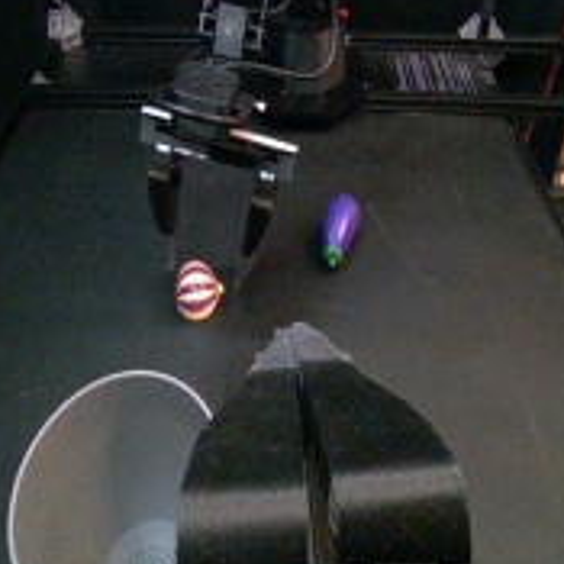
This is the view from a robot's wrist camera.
| point 536,369 camera range | 55 cm |
| point 114,104 camera range | 89 cm |
| farther from camera (point 404,127 vs point 452,340) | point 404,127 |
| point 356,185 or point 88,304 farther away | point 356,185 |
